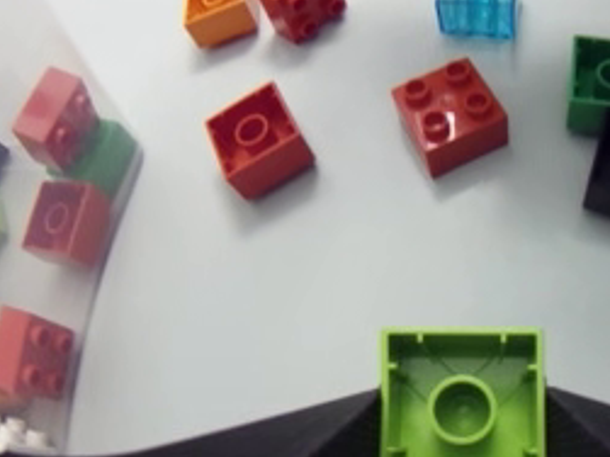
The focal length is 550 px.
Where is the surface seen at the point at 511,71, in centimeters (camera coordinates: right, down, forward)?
(8.0, -6.4, 20.2)

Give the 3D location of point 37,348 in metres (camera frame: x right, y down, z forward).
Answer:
(-0.106, 0.043, 0.193)

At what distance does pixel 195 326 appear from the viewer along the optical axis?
20.5cm

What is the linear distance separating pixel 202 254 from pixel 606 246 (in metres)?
0.150

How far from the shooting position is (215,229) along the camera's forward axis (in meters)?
0.219

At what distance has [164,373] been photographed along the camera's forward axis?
203 mm

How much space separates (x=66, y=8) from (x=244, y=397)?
30.4 centimetres

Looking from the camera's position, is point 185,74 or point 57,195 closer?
point 57,195

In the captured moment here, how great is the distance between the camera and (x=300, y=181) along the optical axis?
0.214 m

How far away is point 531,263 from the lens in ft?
0.557

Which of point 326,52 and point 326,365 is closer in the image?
point 326,365

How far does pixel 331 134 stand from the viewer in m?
0.218

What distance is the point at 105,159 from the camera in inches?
8.86

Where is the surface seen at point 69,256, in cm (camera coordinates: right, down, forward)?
(-9.7, 1.0, 21.0)

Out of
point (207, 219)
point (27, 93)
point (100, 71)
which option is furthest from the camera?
point (100, 71)

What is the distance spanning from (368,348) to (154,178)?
0.126 m

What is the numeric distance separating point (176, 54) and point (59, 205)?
4.35 inches

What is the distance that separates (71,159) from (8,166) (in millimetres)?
35

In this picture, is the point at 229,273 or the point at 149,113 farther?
the point at 149,113

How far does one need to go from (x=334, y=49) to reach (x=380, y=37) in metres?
0.021

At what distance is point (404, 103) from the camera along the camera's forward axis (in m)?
0.190

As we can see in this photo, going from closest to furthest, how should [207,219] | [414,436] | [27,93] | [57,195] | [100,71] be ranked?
[414,436] < [27,93] < [57,195] < [207,219] < [100,71]

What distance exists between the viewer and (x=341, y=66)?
0.231 metres
